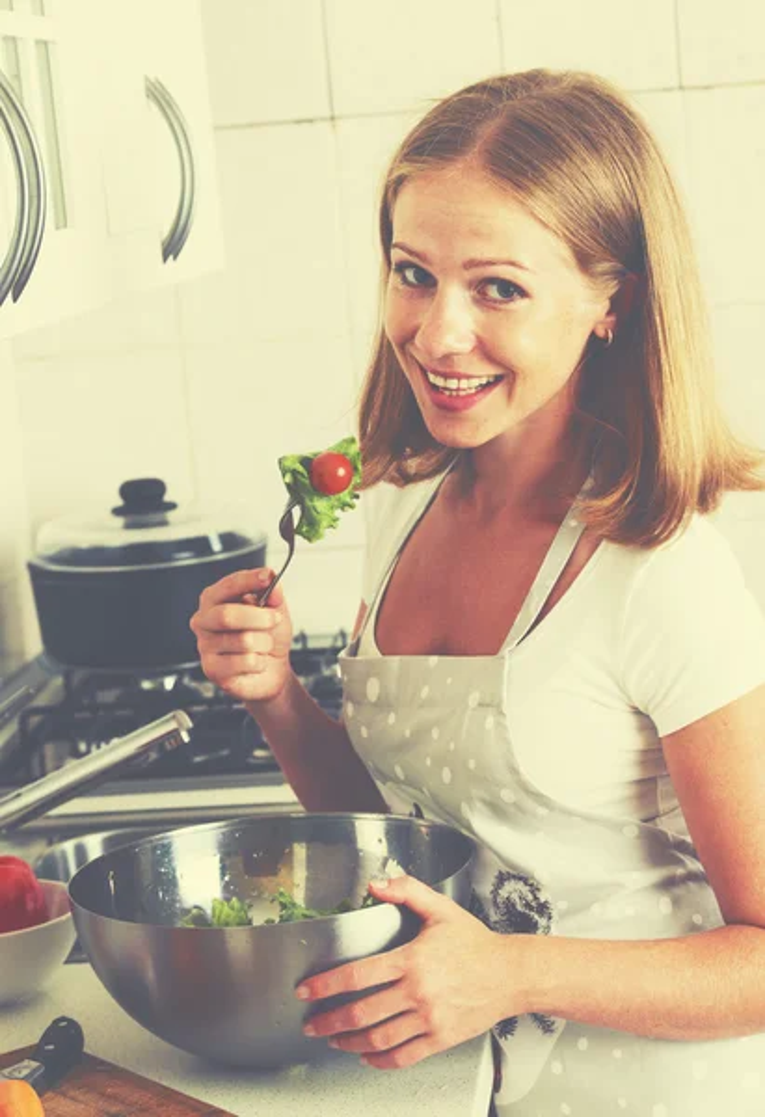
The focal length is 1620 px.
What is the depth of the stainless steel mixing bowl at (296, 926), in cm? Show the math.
Endpoints: (68, 895), (468, 895)
Actual span: about 27.9 cm
Apparent span = 468 - 68 = 400 px
Distance = focal length * actual span / apparent span = 1620 * 27.9 / 400 = 113.0 cm
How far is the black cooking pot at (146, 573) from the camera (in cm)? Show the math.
Endpoints: (26, 564), (265, 564)
Actual span: about 30.3 cm
Apparent span = 265 - 26 = 239 px
Distance = focal length * actual span / apparent span = 1620 * 30.3 / 239 = 205.4 cm
